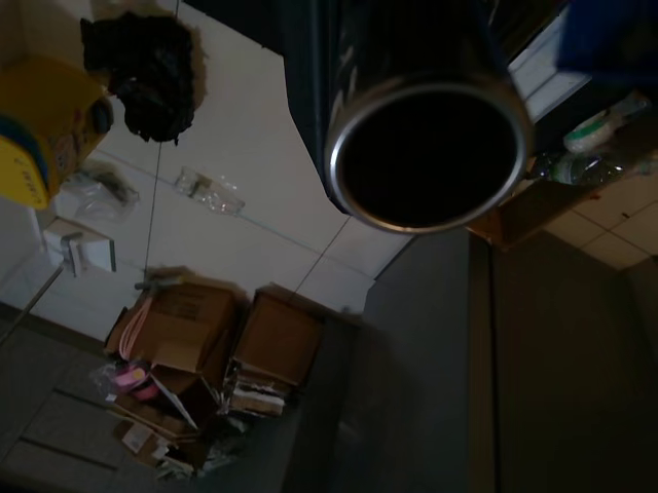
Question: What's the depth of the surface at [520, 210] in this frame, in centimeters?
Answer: Around 86.6 cm.

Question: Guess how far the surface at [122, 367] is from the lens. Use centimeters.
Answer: Somewhere near 137.7 cm.

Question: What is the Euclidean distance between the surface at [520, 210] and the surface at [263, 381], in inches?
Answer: Roughly 37.0 in in a straight line.

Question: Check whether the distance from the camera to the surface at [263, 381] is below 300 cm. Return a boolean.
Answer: True

